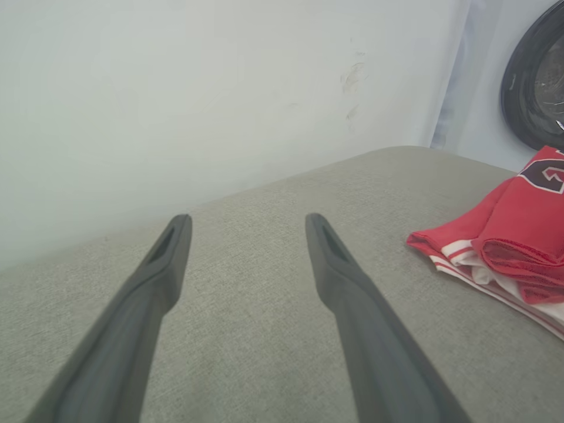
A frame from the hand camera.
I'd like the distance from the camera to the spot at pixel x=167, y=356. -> 8 inches
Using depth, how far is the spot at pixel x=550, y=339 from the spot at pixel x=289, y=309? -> 8 inches
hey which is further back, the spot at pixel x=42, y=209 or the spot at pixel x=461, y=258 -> the spot at pixel x=42, y=209
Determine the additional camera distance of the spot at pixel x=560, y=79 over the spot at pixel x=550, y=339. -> 27 inches
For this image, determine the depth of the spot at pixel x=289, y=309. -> 9 inches
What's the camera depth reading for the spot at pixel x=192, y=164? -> 22 inches
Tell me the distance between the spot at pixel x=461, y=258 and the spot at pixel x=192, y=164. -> 18 inches
